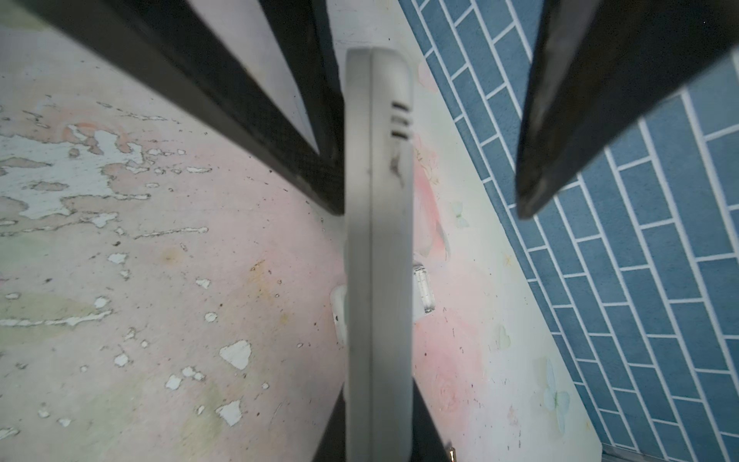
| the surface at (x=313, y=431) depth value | 0.212 m |
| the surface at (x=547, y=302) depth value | 0.542 m |
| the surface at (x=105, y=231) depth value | 0.163 m |
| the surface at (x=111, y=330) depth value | 0.155 m |
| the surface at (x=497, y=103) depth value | 0.453 m |
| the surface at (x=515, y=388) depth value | 0.408 m |
